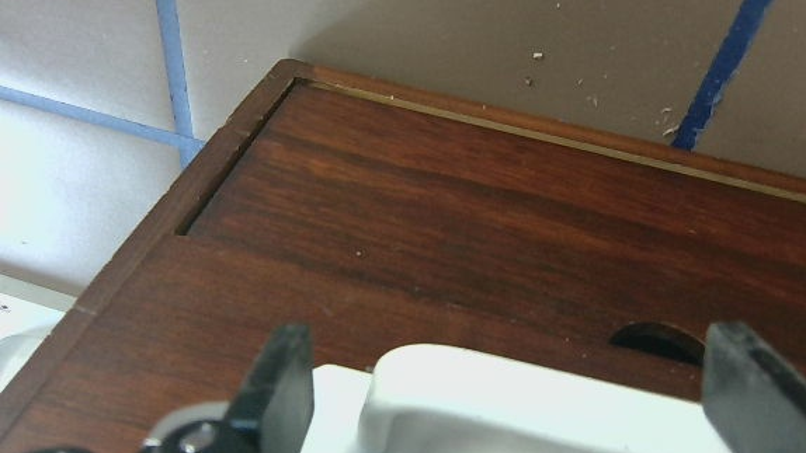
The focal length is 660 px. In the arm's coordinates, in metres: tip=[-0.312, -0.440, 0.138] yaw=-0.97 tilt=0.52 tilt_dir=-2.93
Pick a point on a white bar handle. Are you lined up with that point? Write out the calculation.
White bar handle: pixel (562, 427)
Spot straight below the gripper: (567, 45)
Gap right in the picture ≈ 0.016 m
Gap up in the picture ≈ -0.046 m
Picture right, in the arm's axes = (cos(yaw), sin(yaw)) = (cos(-0.97), sin(-0.97)) = (0.565, -0.825)
Picture up, in the arm's axes = (-sin(yaw), cos(yaw)) = (0.825, 0.565)
Move = gap right × picture right + gap up × picture up = 0.016 × (0.565, -0.825) + (-0.046) × (0.825, 0.565) = (-0.029, -0.039) m
New position = tip + move = (-0.312, -0.440) + (-0.029, -0.039) = (-0.341, -0.479) m
Distance to move = √((-0.029)² + (-0.039)²) = 0.049 m
Lined up (within 0.02 m)? 0.049 ≥ 0.02, so no
